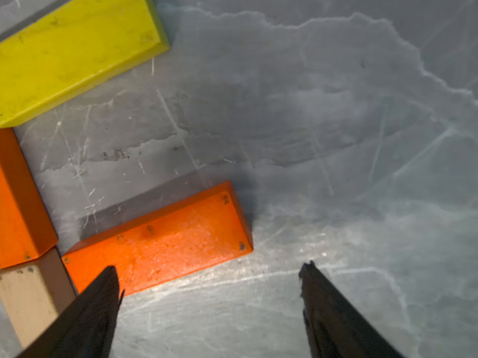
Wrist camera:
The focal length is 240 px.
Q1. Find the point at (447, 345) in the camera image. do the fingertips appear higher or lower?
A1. higher

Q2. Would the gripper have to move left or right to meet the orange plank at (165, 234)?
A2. left

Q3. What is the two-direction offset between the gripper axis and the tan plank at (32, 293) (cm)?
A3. left 9 centimetres and down 3 centimetres

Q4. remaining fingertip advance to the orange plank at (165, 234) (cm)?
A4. 2 centimetres

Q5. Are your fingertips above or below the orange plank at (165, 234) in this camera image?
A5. below

